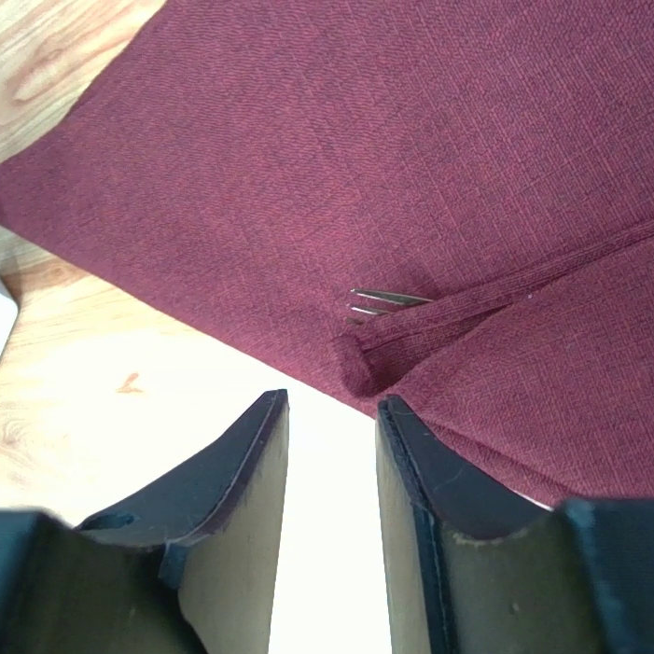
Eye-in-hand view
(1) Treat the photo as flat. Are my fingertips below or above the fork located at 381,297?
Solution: below
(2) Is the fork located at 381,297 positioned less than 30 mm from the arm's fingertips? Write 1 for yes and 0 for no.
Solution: 0
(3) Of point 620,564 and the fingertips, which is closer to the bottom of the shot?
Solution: point 620,564
